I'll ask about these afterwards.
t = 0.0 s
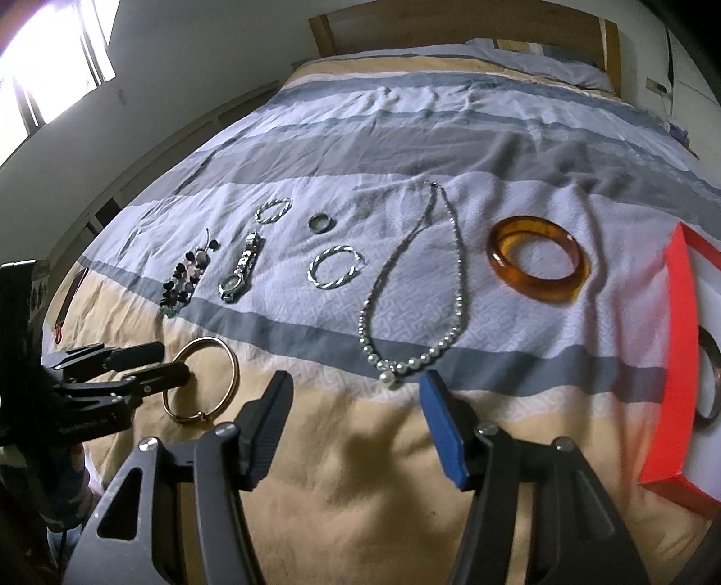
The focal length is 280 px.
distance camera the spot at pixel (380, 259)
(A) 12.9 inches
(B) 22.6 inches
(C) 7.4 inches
(C)
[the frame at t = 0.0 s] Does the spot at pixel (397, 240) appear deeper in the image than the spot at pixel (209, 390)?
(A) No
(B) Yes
(B)
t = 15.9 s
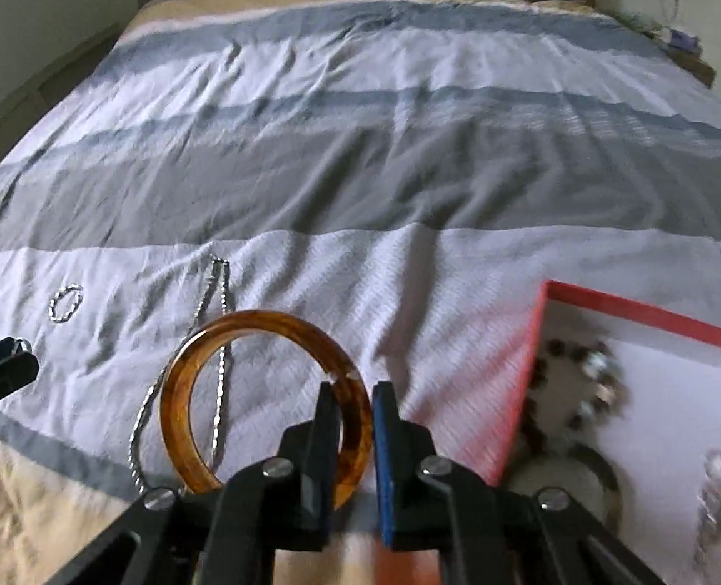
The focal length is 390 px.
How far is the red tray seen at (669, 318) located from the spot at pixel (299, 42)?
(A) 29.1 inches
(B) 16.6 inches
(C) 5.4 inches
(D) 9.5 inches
(A)
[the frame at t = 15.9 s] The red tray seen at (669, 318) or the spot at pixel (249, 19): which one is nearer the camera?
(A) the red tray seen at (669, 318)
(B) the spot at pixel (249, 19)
(A)
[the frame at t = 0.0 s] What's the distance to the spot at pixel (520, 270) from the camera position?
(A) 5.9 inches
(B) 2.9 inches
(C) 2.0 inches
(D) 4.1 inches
(A)
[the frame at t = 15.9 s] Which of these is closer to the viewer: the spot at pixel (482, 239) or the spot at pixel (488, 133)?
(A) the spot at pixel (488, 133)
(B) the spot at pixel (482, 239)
(B)
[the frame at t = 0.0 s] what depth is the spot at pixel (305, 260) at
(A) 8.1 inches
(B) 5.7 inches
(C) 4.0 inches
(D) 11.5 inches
(A)
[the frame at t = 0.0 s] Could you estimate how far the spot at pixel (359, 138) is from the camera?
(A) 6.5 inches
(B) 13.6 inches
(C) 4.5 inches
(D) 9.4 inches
(B)
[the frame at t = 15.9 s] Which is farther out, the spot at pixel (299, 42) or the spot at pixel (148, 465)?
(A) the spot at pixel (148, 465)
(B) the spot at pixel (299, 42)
(B)
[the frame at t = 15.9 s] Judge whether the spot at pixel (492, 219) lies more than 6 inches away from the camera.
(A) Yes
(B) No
(A)
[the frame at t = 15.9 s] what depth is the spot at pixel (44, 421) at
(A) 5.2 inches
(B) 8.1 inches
(B)
